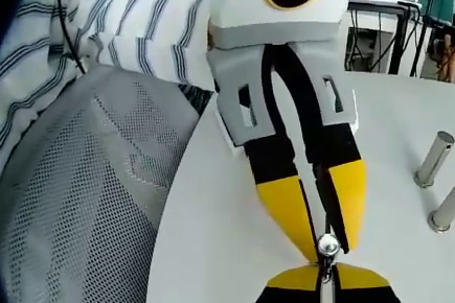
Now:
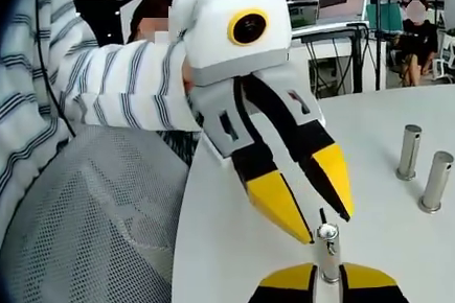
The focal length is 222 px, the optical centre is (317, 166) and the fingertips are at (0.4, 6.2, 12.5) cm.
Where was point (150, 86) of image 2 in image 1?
[170, 34]
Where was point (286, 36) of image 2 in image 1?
[337, 8]
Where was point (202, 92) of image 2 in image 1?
[223, 56]
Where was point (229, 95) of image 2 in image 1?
[256, 65]
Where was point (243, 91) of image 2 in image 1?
[273, 63]
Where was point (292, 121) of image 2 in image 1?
[319, 119]
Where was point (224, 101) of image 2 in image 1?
[248, 72]
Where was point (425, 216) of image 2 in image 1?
[431, 234]
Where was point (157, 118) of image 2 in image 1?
[173, 70]
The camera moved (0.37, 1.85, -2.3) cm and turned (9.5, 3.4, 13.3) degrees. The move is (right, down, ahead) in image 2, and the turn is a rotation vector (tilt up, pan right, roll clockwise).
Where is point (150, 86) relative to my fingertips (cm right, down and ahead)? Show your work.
Same point in image 1: (170, 34)
Lens distortion: too large to triangulate
Depth ≈ 17.5 cm
Right of the camera ≈ -17.8 cm
Down from the camera ≈ -8.6 cm
From the fingertips = (right, down, depth) - fingertips = (-17.8, -8.6, 17.5) - (0.4, 6.2, 12.5) = (-18.2, -14.8, 5.0) cm
Would closing now pinch that exact spot? no
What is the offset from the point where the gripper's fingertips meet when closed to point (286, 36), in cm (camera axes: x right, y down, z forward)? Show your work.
Same point in image 1: (337, 8)
Lens distortion: too large to triangulate
Depth ≈ 13.6 cm
Right of the camera ≈ -2.2 cm
Down from the camera ≈ -9.2 cm
From the fingertips = (right, down, depth) - fingertips = (-2.2, -9.2, 13.6) - (0.4, 6.2, 12.5) = (-2.6, -15.4, 1.1) cm
Would closing now pinch that exact spot? no
